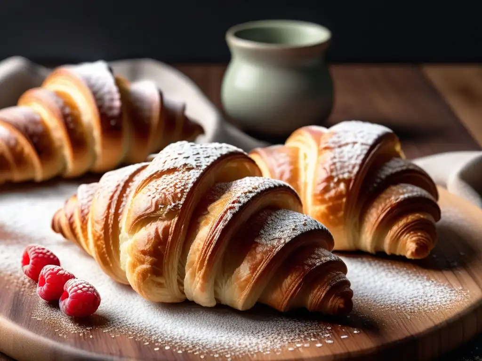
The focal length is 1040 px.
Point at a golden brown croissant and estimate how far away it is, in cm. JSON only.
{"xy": [206, 233], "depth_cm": 50.2}
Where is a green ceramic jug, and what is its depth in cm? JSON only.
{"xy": [277, 76], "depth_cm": 75.9}
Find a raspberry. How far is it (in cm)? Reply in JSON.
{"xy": [79, 298], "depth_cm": 49.3}
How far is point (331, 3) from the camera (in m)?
0.993
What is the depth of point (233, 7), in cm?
99.6
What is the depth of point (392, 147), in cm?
58.7
